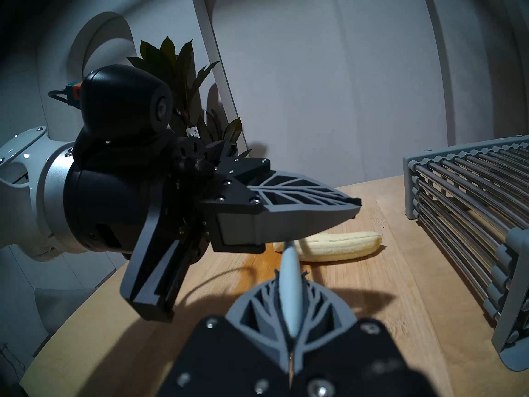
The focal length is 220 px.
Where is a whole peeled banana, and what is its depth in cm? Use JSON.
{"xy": [337, 246], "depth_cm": 23.5}
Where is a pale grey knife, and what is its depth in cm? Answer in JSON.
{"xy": [289, 275], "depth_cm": 10.2}
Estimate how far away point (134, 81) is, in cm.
8.7
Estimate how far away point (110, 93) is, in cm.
8.3
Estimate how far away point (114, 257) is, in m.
2.034
